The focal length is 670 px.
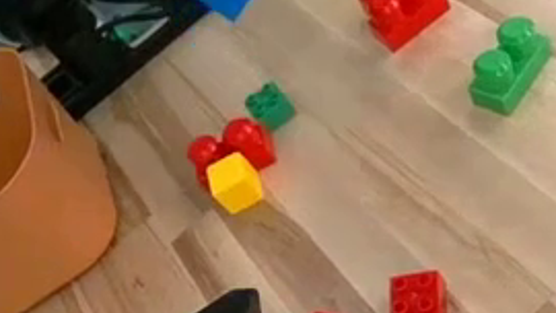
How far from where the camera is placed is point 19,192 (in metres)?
0.496

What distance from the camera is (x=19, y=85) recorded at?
0.593m

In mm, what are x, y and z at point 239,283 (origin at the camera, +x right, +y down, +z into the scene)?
(-27, 93, 495)

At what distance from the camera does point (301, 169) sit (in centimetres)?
53.2

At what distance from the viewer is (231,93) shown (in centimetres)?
62.5

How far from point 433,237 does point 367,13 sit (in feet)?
0.746

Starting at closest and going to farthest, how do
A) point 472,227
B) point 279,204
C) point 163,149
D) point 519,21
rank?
point 472,227 < point 519,21 < point 279,204 < point 163,149

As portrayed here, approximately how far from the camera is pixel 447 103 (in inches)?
19.69

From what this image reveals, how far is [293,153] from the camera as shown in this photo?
546 millimetres

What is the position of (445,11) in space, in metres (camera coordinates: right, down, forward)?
(0.142, -0.123, 0.558)

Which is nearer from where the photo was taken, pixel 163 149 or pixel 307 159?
pixel 307 159

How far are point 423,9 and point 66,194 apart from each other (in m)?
0.316

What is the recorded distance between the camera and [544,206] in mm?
414

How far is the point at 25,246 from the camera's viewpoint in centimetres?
53.0

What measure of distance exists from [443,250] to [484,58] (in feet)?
0.457

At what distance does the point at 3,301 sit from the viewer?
1.814 ft

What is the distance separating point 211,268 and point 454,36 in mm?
268

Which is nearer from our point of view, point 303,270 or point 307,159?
point 303,270

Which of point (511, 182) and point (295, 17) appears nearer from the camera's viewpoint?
point (511, 182)

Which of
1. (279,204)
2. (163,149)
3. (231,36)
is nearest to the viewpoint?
(279,204)

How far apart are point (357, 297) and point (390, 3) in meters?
0.246

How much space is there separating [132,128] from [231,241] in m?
0.195

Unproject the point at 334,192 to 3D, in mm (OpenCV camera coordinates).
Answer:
(44, 27, 503)
